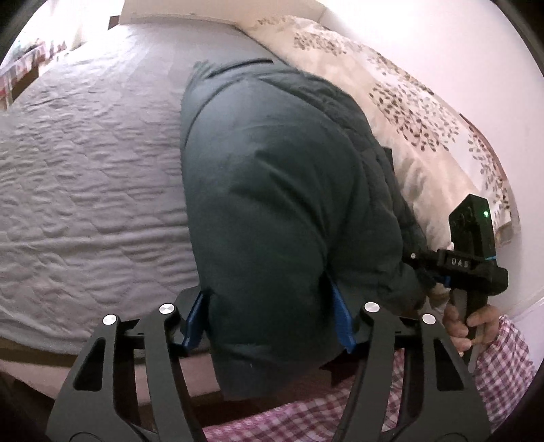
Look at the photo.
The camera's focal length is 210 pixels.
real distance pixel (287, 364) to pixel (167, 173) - 229 millimeters
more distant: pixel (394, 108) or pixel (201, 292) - Pixel (394, 108)
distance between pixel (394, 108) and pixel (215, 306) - 770 millimeters
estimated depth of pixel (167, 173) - 222 millimeters
